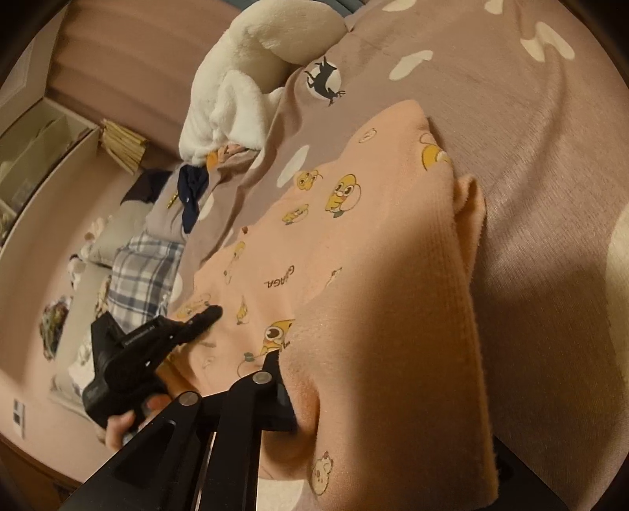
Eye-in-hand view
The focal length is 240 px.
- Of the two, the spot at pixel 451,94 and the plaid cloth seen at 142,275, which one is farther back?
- the plaid cloth seen at 142,275
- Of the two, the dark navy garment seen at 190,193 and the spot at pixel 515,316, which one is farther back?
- the dark navy garment seen at 190,193
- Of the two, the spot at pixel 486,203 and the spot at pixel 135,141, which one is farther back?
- the spot at pixel 135,141
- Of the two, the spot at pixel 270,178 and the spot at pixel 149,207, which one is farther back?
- the spot at pixel 149,207
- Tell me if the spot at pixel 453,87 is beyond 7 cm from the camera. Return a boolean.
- true
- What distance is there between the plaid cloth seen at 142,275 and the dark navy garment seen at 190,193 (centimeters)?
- 33.8 cm
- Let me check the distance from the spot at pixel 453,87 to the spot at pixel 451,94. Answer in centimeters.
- 1.0 cm
